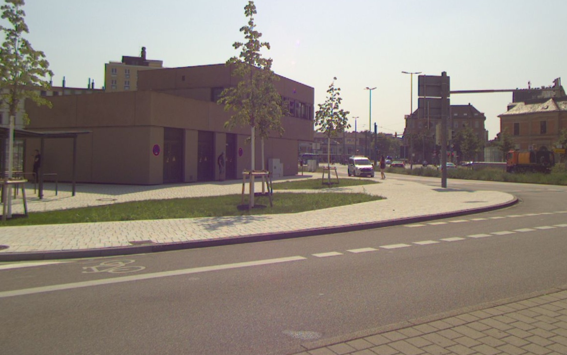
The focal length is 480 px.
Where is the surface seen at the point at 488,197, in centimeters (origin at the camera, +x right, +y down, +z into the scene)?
(682, 64, 1609)

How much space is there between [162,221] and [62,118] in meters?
18.9

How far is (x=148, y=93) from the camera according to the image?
78.1 feet

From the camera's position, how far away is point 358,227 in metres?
9.98

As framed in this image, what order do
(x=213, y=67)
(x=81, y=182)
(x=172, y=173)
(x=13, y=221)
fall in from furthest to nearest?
(x=213, y=67) → (x=172, y=173) → (x=81, y=182) → (x=13, y=221)

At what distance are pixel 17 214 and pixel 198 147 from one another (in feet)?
55.8

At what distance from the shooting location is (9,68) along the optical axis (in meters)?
11.8

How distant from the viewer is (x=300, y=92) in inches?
1620

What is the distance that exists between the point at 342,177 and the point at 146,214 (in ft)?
62.7

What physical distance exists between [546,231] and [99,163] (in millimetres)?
21757

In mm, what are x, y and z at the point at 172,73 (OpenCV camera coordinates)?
(-7931, -7171, 34259)

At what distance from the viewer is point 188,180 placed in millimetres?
25318

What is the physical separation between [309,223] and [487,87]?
71.5ft

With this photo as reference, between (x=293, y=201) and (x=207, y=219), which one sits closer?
(x=207, y=219)

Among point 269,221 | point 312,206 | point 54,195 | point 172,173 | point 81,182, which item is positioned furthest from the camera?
point 172,173

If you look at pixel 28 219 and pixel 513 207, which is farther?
pixel 513 207

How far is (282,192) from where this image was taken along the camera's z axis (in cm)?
1961

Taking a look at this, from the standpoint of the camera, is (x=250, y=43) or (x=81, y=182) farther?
(x=81, y=182)

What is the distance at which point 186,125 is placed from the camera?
88.3 ft

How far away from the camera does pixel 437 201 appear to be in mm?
14651

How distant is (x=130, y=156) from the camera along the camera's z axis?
24325 mm

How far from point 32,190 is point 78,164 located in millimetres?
6571

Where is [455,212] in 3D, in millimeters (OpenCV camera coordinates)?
(4341, 847, 12302)
